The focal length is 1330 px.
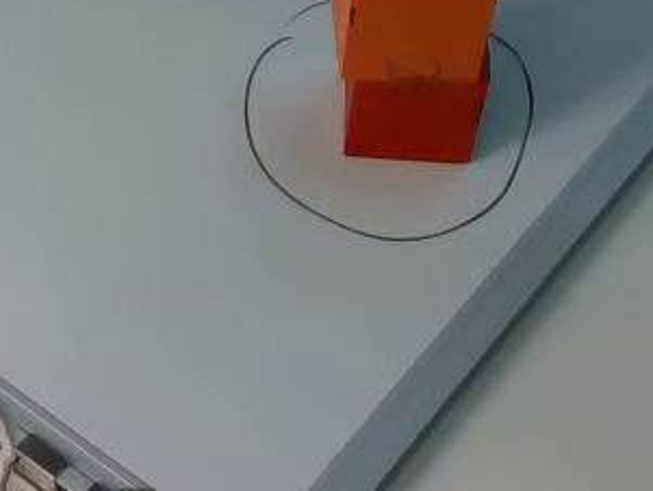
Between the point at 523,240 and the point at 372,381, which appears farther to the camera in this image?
the point at 523,240

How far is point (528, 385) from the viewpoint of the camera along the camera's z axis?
1.550ft

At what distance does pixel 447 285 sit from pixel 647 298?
0.238 ft

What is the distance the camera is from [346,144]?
0.52 m

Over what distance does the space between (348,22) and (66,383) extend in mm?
161

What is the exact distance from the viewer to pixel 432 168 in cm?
53.0

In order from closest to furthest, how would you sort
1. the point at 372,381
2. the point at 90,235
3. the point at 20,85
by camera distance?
the point at 372,381 → the point at 90,235 → the point at 20,85

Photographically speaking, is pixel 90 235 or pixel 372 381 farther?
pixel 90 235

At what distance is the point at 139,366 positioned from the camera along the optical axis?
467 mm

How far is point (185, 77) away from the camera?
55.7cm

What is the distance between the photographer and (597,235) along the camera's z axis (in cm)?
51.6

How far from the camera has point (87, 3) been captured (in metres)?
0.58

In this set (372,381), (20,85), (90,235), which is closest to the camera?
(372,381)

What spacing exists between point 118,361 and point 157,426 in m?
0.03

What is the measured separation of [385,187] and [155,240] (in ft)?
0.30

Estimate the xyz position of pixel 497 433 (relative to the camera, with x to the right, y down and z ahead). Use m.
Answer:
(0.058, 0.064, 0.460)

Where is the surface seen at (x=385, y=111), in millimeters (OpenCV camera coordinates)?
(22, -51, 505)

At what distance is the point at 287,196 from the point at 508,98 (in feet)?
0.35

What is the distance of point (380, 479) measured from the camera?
445 millimetres

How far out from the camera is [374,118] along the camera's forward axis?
0.51 meters

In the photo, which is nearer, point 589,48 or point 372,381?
point 372,381

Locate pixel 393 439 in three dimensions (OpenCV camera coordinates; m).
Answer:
(0.022, 0.065, 0.453)

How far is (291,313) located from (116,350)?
0.07 meters
